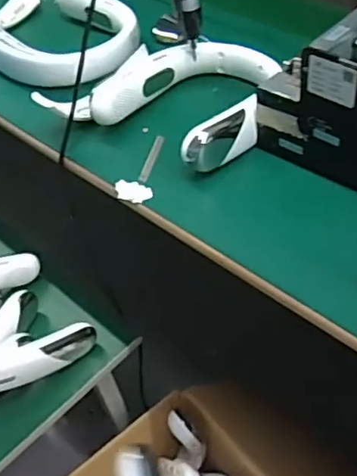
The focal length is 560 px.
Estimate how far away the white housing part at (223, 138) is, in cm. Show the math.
Edge pixels: (182, 160), (257, 118)
Real span ~ 9.3 cm
Span in pixels = sqrt((257 - 182)**2 + (160 - 118)**2) = 86 px
Distance = focal length * real span / span in pixels = 560 * 9.3 / 86 = 60.6 cm
